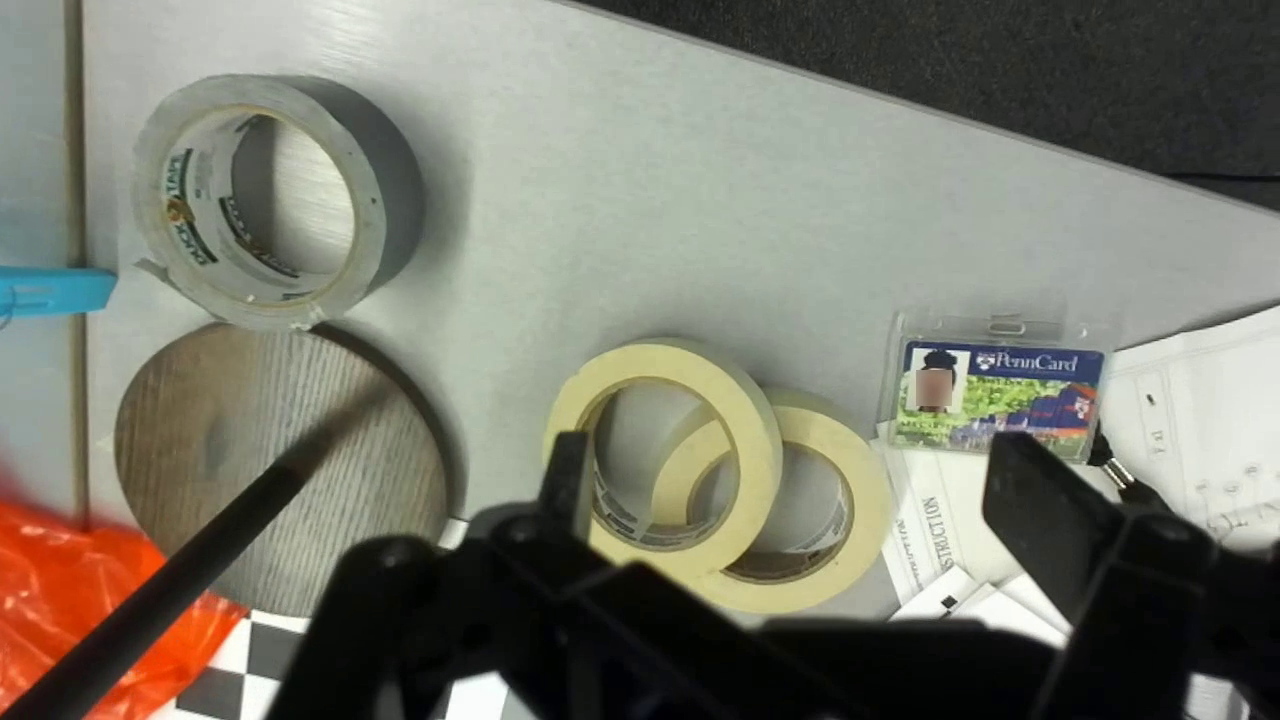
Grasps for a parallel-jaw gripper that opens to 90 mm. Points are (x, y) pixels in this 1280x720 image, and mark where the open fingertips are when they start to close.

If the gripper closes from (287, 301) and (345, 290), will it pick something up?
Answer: No

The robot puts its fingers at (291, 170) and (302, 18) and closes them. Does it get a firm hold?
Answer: Yes

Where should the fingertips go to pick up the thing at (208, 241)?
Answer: [[318, 256], [348, 331]]

